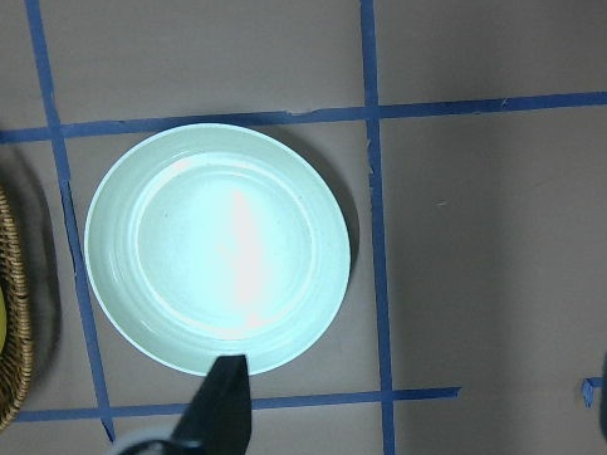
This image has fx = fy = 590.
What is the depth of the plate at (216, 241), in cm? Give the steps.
Actual size ≈ 19.9 cm
Opposite edges: (84, 249), (348, 249)
Size in pixels = 348 − 84 = 264 px
Depth = focal length × actual size / size in pixels = 590 × 19.9 / 264 = 44.5 cm
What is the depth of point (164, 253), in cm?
45.7
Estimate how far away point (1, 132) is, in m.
0.439
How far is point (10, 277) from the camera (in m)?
0.431
